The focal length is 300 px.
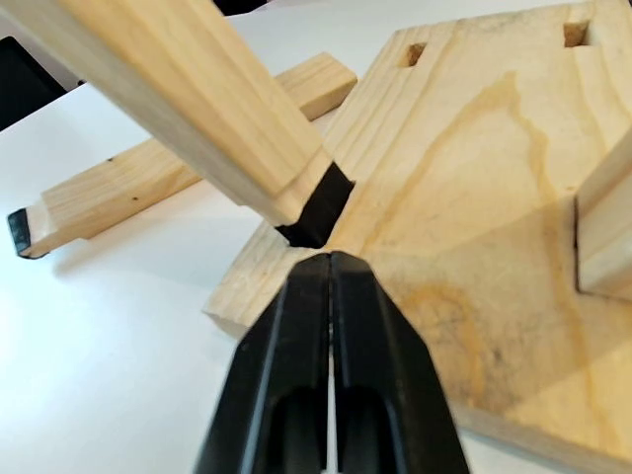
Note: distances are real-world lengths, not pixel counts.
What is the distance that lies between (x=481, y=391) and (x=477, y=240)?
0.048 metres

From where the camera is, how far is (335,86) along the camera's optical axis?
220 mm

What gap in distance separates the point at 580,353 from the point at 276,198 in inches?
3.78

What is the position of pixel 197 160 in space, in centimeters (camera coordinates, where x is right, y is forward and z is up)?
(-3.8, 9.4, 2.8)

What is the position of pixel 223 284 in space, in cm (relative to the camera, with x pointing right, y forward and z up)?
(-4.0, 12.3, -1.4)

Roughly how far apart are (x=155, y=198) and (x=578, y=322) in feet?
0.752

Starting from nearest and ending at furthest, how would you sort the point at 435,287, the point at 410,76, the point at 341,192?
the point at 435,287, the point at 341,192, the point at 410,76

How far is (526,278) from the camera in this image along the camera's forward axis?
0.089 metres

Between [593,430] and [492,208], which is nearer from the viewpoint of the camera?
[593,430]

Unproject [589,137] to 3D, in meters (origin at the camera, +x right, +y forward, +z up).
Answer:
(0.101, 0.112, 0.043)

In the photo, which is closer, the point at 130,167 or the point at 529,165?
the point at 529,165

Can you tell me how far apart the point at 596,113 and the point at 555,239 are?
6.8 centimetres

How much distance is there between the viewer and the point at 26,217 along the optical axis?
19.5cm

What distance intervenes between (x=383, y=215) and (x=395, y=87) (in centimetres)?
9.5

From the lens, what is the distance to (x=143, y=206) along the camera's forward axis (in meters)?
0.207

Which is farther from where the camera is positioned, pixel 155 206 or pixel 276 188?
pixel 155 206

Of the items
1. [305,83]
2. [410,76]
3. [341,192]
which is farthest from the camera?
[305,83]

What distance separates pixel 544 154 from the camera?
0.371 ft

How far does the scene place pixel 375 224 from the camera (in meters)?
0.117

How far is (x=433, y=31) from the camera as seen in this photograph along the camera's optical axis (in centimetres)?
19.2

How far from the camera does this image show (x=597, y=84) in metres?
0.127

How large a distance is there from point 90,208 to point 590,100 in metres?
0.269

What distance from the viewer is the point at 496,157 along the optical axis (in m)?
0.119
